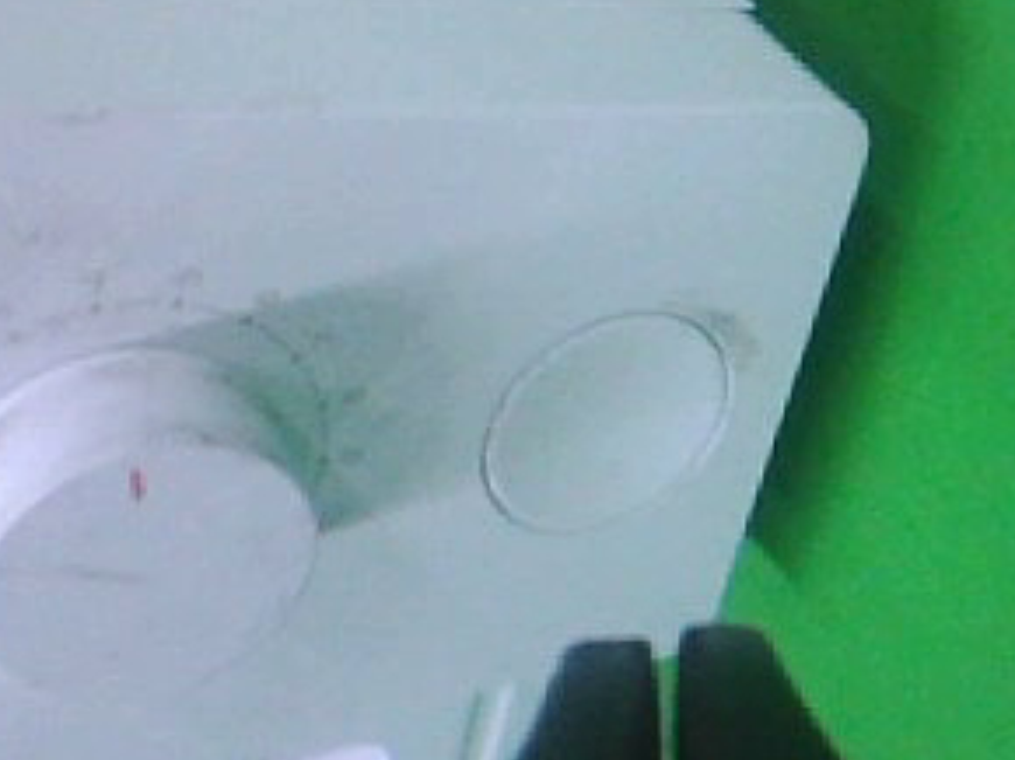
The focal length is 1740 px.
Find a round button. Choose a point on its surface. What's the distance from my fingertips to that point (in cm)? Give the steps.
Where the fingertips would meet: at (626, 759), depth ~ 12.0 cm
Round button: at (617, 408), depth ~ 22.4 cm
Ahead = object depth - fingertip depth = 22.4 - 12.0 = 10.4 cm
Right of the fingertips ~ -0.1 cm
Down from the fingertips ~ -1.8 cm
Total distance = sqrt(ahead**2 + right**2 + down**2) = sqrt(10.4**2 + (-0.1)**2 + (-1.8)**2) = 10.6 cm
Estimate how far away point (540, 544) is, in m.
0.232
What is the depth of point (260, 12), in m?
0.204
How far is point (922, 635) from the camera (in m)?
0.237
